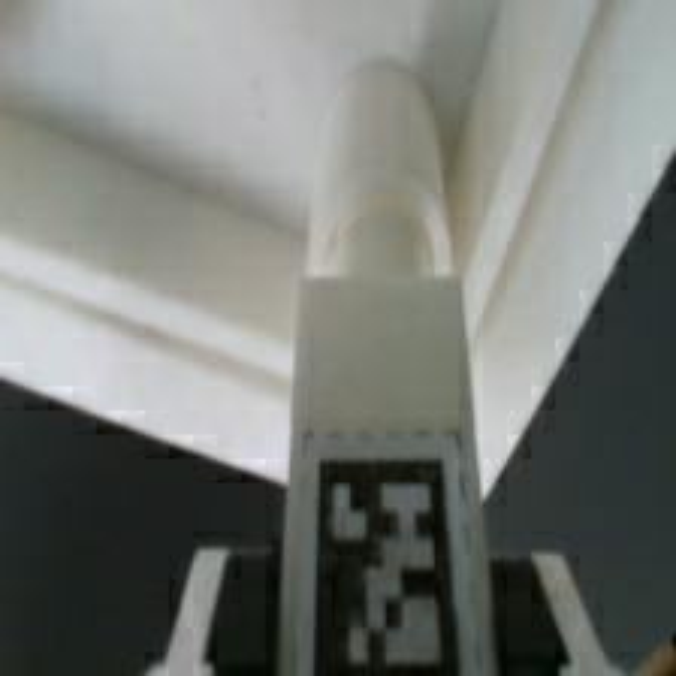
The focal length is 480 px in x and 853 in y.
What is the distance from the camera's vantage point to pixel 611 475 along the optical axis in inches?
7.41

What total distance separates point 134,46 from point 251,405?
60 millimetres

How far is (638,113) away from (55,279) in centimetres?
12.9

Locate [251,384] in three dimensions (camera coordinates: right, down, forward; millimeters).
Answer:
(-25, 8, 129)

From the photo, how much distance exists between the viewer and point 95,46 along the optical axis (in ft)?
0.394

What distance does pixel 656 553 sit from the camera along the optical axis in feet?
0.690

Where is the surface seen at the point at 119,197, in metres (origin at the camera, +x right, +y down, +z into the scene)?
(-0.059, -0.020, 0.126)

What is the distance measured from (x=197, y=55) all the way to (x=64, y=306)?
0.048 meters

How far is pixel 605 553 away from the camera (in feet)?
0.689

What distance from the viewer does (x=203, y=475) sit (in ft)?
0.627

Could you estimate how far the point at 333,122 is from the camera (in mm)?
118

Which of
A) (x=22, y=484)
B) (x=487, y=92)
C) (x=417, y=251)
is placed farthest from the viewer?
(x=22, y=484)

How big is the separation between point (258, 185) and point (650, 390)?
0.141 meters

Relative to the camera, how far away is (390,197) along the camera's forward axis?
0.305ft

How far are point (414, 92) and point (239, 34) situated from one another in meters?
0.044

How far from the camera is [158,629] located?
0.797 feet

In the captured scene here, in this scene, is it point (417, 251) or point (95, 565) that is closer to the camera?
point (417, 251)

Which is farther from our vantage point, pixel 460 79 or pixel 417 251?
pixel 460 79

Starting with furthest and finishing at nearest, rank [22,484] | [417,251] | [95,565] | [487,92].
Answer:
[95,565], [22,484], [487,92], [417,251]

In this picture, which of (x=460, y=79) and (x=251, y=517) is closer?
(x=460, y=79)

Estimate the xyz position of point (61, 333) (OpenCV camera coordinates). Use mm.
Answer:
(-71, 0, 121)

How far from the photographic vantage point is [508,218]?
0.350ft

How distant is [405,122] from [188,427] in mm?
76
